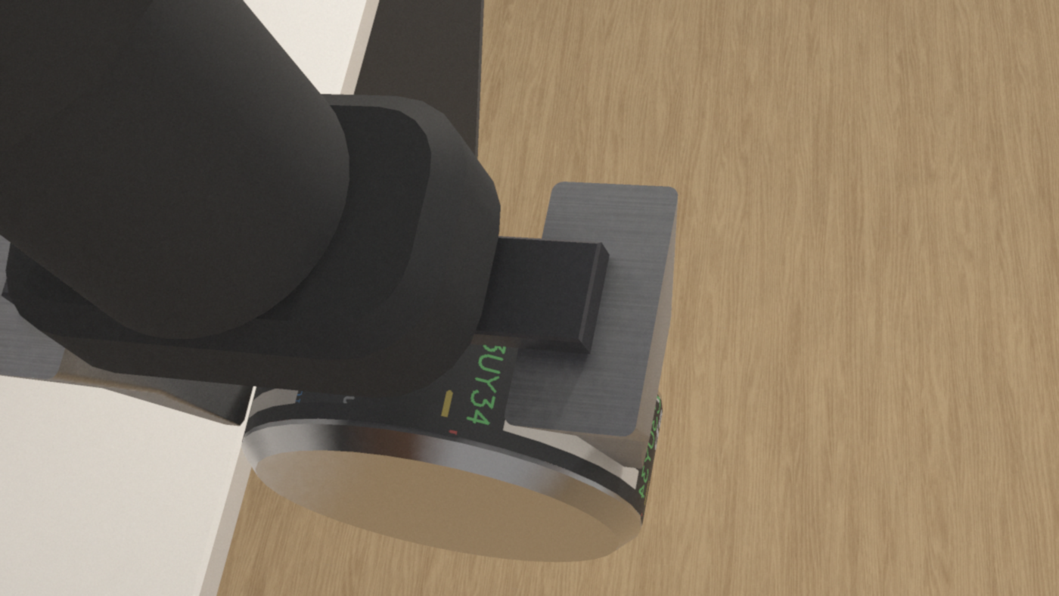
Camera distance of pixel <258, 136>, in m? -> 0.244 m
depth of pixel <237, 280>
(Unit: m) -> 0.257 m
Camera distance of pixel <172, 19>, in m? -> 0.222 m
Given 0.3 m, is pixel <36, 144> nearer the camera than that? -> Yep
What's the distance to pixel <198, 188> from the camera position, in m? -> 0.238 m
